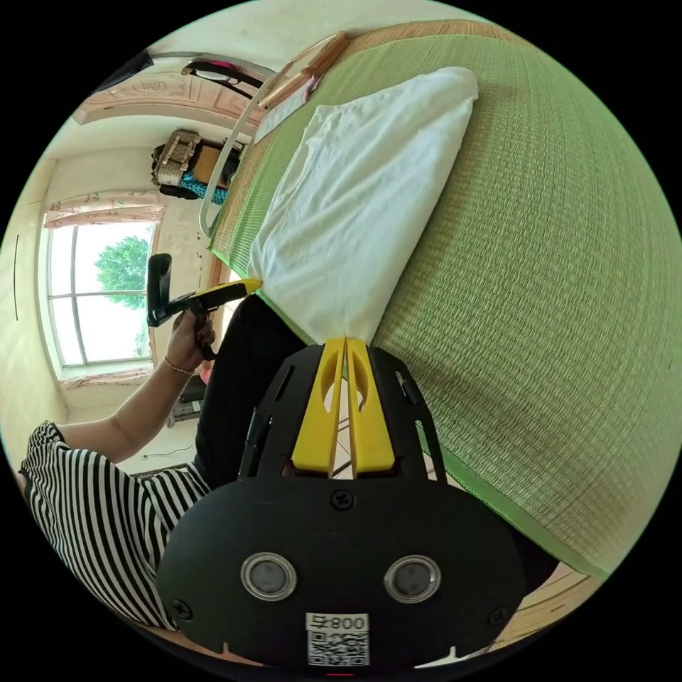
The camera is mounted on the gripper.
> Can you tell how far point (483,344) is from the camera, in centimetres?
13.9
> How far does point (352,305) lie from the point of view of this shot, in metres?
0.223
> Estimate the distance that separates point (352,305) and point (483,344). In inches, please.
5.5
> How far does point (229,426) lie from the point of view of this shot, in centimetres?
32.0
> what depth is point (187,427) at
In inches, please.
103.5
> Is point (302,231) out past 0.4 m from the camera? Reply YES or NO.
NO.
